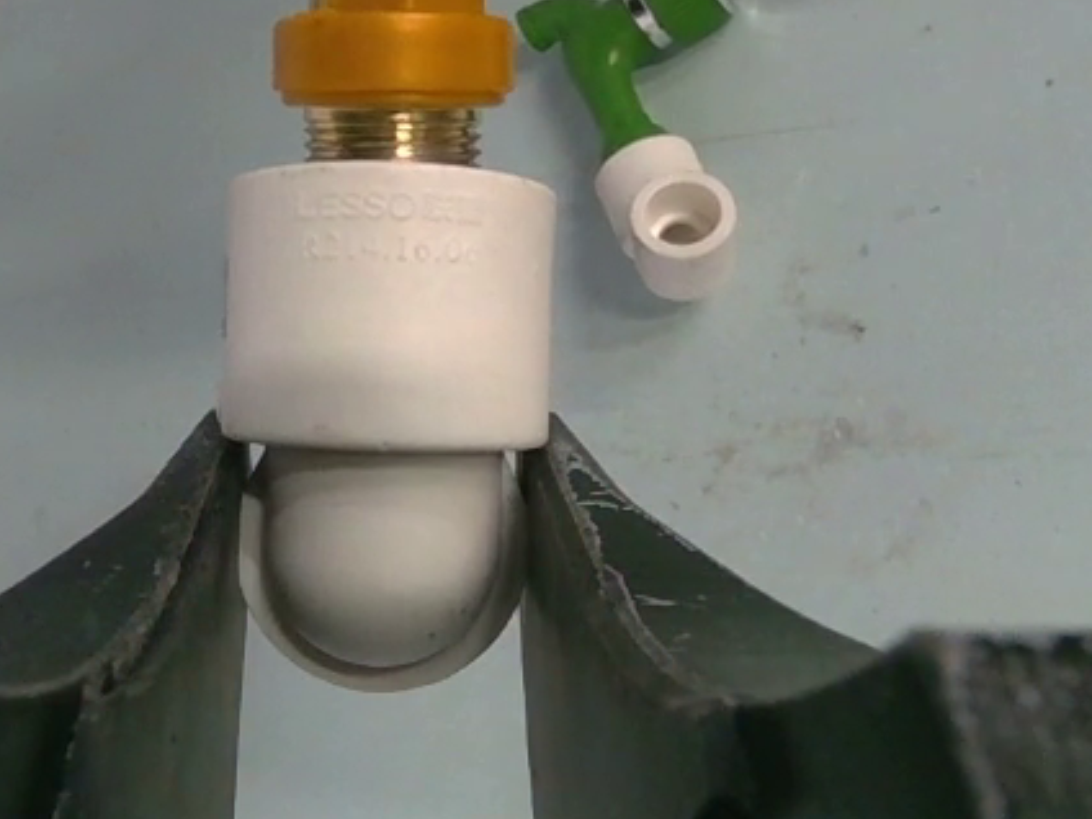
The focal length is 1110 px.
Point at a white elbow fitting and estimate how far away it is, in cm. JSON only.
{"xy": [665, 202], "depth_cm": 37.0}
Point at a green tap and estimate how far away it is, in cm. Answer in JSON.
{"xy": [619, 29], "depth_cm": 41.7}
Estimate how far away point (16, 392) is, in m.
0.651
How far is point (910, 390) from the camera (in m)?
0.345
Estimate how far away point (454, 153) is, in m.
0.119
